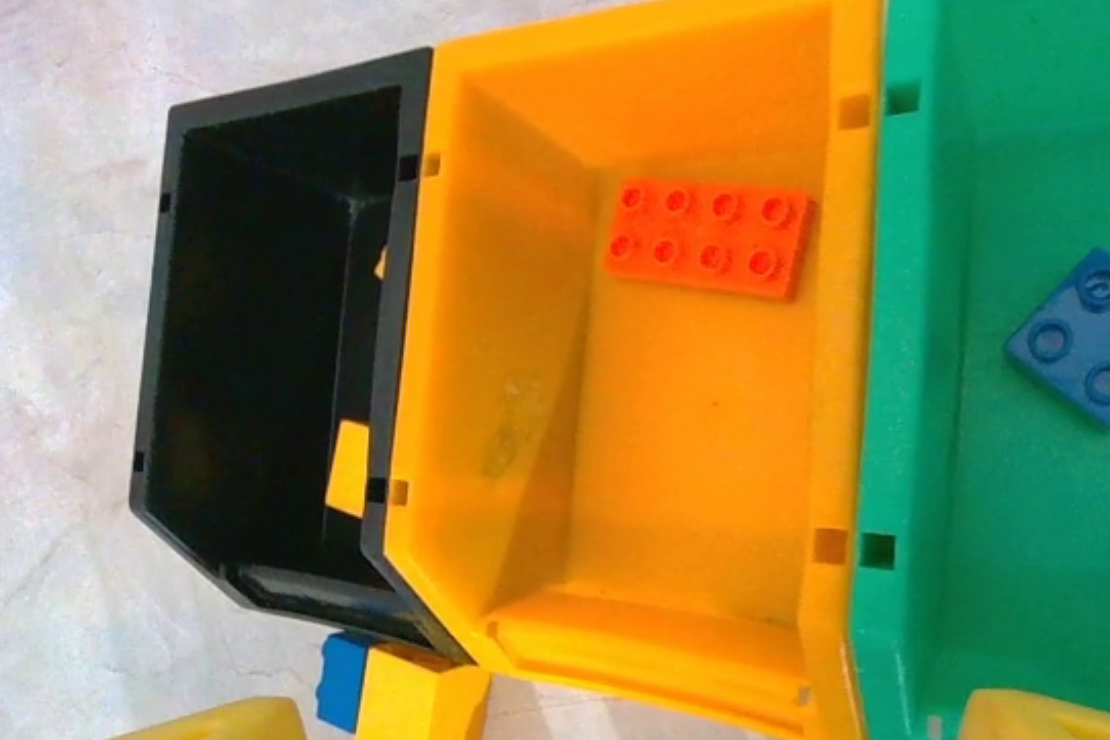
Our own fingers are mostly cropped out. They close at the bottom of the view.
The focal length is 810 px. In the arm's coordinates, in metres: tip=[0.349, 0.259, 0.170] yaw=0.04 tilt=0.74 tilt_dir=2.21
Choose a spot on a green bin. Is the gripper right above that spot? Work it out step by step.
Green bin: pixel (934, 351)
Where the gripper would land: (812, 648)
Gap right in the image ≈ 0.025 m
Gap up in the image ≈ 0.061 m
Image right, in the arm's axes = (cos(yaw), sin(yaw)) = (cos(0.04), sin(0.04)) = (0.999, 0.040)
Image up, in the arm's axes = (-sin(yaw), cos(yaw)) = (-0.040, 0.999)
Move = gap right * image right + gap up * image up = 0.025 * (0.999, 0.040) + 0.061 * (-0.040, 0.999) = (0.023, 0.062) m
Goal = tip + move = (0.349, 0.259) + (0.023, 0.062) = (0.372, 0.321) m
Distance to move = sqrt(0.023^2 + 0.062^2) = 0.066 m
Lined up (within 0.02 m)? 0.066 >= 0.02, so no
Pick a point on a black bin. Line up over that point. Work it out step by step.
Black bin: pixel (279, 206)
Where the gripper would land: (812, 648)
Gap right in the image ≈ -0.207 m
Gap up in the image ≈ 0.150 m
Image right, in the arm's axes = (cos(yaw), sin(yaw)) = (cos(0.04), sin(0.04)) = (0.999, 0.040)
Image up, in the arm's axes = (-sin(yaw), cos(yaw)) = (-0.040, 0.999)
Move = gap right * image right + gap up * image up = -0.207 * (0.999, 0.040) + 0.150 * (-0.040, 0.999) = (-0.213, 0.142) m
Goal = tip + move = (0.349, 0.259) + (-0.213, 0.142) = (0.136, 0.401) m
Distance to move = sqrt((-0.213)^2 + 0.142^2) = 0.256 m
Already lined up (within 0.02 m)? 0.256 >= 0.02, so no
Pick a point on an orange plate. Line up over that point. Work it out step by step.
Orange plate: pixel (711, 236)
Where the gripper would land: (812, 648)
Gap right in the image ≈ -0.041 m
Gap up in the image ≈ 0.115 m
Image right, in the arm's axes = (cos(yaw), sin(yaw)) = (cos(0.04), sin(0.04)) = (0.999, 0.040)
Image up, in the arm's axes = (-sin(yaw), cos(yaw)) = (-0.040, 0.999)
Move = gap right * image right + gap up * image up = -0.041 * (0.999, 0.040) + 0.115 * (-0.040, 0.999) = (-0.046, 0.113) m
Goal = tip + move = (0.349, 0.259) + (-0.046, 0.113) = (0.303, 0.372) m
Distance to move = sqrt((-0.046)^2 + 0.113^2) = 0.122 m
Already lined up (within 0.02 m)? 0.122 >= 0.02, so no
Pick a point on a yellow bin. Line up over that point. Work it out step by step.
Yellow bin: pixel (484, 351)
Where the gripper would land: (812, 648)
Gap right in the image ≈ -0.095 m
Gap up in the image ≈ 0.076 m
Image right, in the arm's axes = (cos(yaw), sin(yaw)) = (cos(0.04), sin(0.04)) = (0.999, 0.040)
Image up, in the arm's axes = (-sin(yaw), cos(yaw)) = (-0.040, 0.999)
Move = gap right * image right + gap up * image up = -0.095 * (0.999, 0.040) + 0.076 * (-0.040, 0.999) = (-0.098, 0.072) m
Goal = tip + move = (0.349, 0.259) + (-0.098, 0.072) = (0.251, 0.331) m
Distance to move = sqrt((-0.098)^2 + 0.072^2) = 0.122 m
Already lined up (within 0.02 m)? 0.122 >= 0.02, so no
